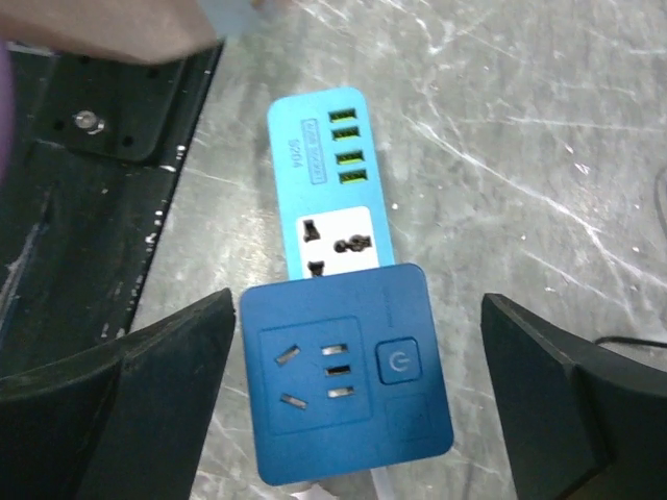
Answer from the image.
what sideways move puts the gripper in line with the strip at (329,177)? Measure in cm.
Left 1.6 cm
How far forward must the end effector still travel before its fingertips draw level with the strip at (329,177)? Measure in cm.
7.9 cm
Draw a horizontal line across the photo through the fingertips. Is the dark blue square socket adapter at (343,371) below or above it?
Below
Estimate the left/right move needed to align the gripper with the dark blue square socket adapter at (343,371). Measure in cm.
Left 0.4 cm
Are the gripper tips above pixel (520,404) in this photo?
Yes
